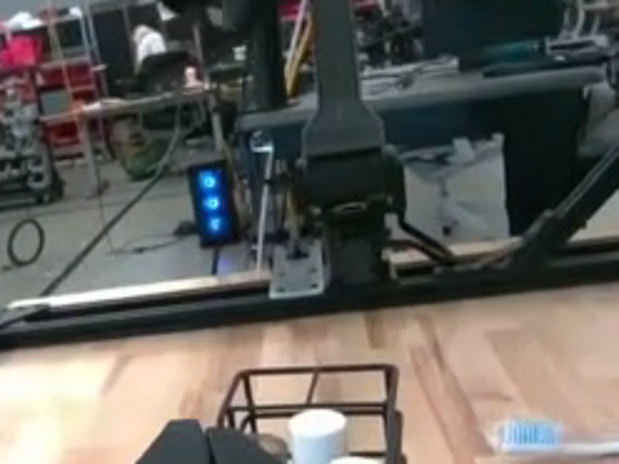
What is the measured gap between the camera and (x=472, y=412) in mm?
530

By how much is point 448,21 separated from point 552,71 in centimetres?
32.6

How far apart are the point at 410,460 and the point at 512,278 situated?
0.983 feet

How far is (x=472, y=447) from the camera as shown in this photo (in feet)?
1.602

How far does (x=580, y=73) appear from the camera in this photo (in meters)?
1.032

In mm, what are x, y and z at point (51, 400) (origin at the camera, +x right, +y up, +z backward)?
(-199, -130, -596)

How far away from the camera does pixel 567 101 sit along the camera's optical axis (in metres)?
1.020

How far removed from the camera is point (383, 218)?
73.8cm

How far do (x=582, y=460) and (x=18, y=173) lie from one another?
4.534 m

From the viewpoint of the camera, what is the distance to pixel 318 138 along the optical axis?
70.6cm

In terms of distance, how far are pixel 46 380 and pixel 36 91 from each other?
14.087ft

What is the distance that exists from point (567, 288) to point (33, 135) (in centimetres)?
429.7

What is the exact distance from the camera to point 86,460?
0.501m

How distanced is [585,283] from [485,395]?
0.758ft

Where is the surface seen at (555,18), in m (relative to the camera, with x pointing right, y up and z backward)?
(0.344, 0.306, -1.317)

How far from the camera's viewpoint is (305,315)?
72.9 centimetres

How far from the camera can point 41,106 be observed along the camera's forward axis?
181.39 inches

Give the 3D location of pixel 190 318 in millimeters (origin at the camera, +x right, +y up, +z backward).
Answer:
(-107, -77, -722)
